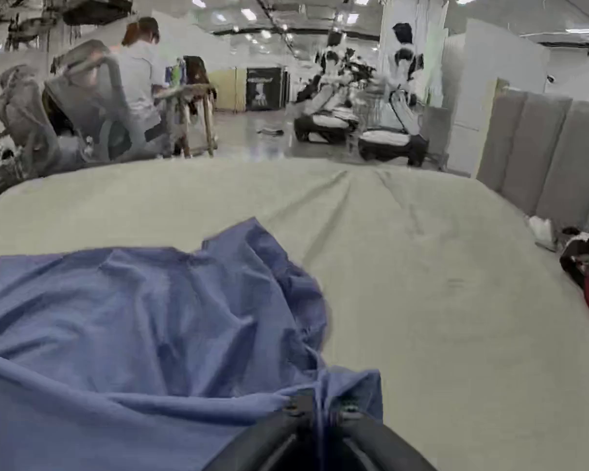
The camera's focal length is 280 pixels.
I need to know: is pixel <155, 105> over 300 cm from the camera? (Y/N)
N.
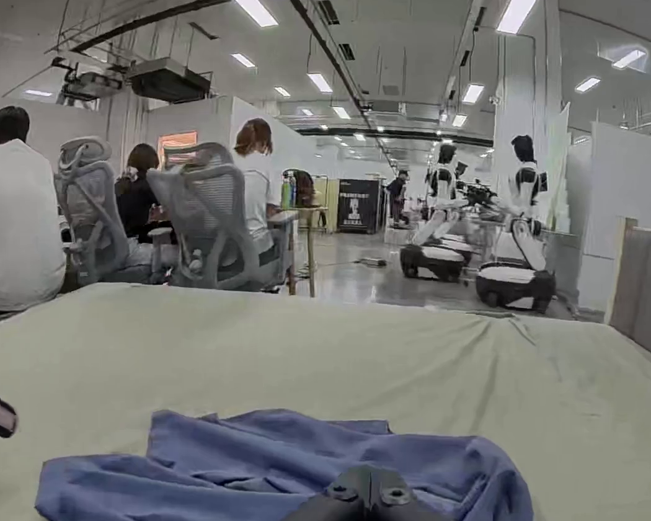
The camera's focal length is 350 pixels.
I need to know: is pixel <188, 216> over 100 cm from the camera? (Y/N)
Y.
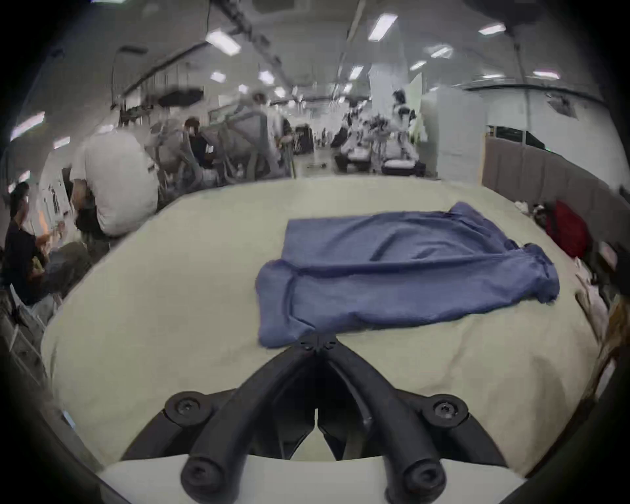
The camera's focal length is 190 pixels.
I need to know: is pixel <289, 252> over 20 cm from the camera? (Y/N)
Y.
